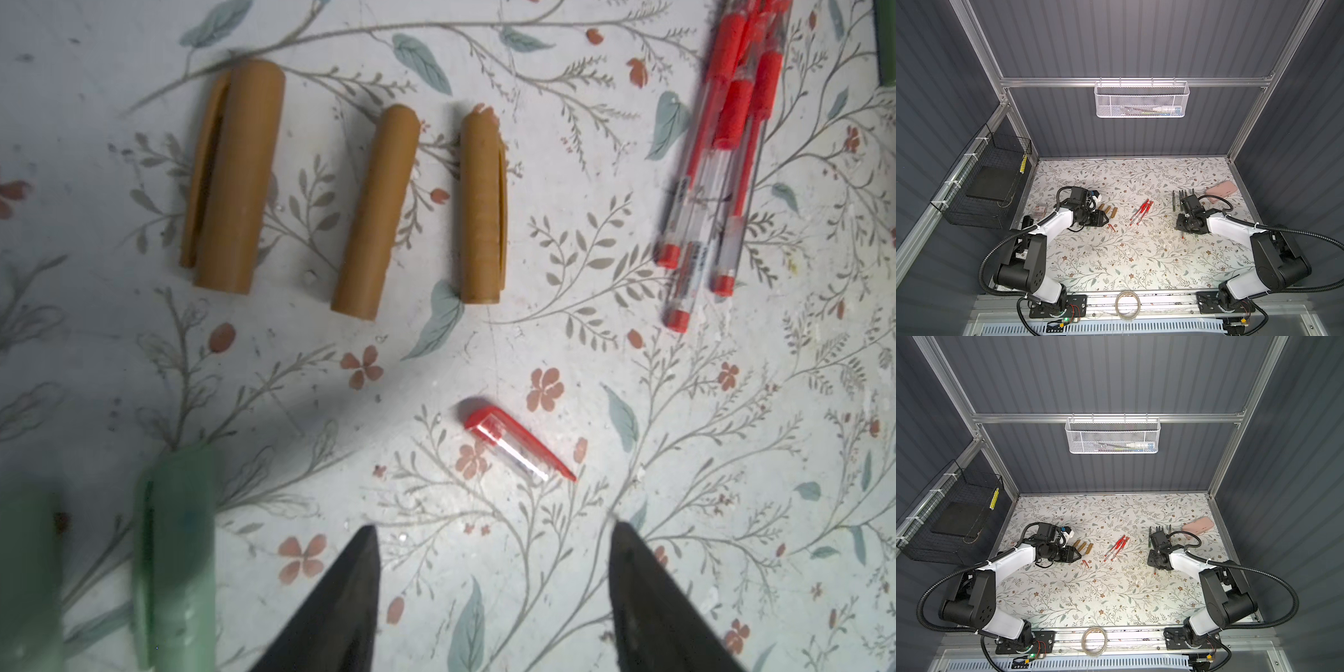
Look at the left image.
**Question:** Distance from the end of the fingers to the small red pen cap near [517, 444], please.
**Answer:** Distance is 62mm.

